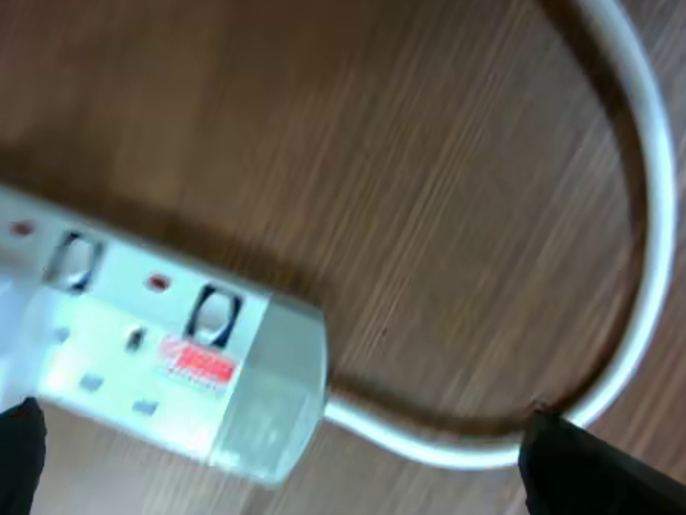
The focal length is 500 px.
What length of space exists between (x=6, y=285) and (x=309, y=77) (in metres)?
0.127

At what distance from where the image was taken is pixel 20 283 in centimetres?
14.9

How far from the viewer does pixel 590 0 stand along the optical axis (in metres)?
0.182

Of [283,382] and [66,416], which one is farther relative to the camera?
[66,416]

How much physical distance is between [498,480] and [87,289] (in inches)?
7.12

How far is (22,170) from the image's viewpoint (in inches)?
7.26

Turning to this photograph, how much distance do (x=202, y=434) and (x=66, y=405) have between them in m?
0.072

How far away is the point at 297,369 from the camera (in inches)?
7.01

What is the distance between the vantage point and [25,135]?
0.183 meters

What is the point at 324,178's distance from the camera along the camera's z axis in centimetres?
19.0

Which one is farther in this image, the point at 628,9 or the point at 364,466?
the point at 364,466

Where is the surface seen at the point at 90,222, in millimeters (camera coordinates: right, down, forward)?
(-95, -13, 177)

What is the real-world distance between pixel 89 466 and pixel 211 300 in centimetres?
10.5

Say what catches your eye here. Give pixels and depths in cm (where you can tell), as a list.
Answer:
- thick white cord (662, 207)
- socket (106, 321): 17.1 cm

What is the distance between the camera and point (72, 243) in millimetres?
170

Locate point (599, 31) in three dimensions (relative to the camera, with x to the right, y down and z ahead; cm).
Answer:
(9.1, -8.1, 18.6)

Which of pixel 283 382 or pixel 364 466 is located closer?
pixel 283 382

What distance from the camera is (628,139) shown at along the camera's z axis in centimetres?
19.3
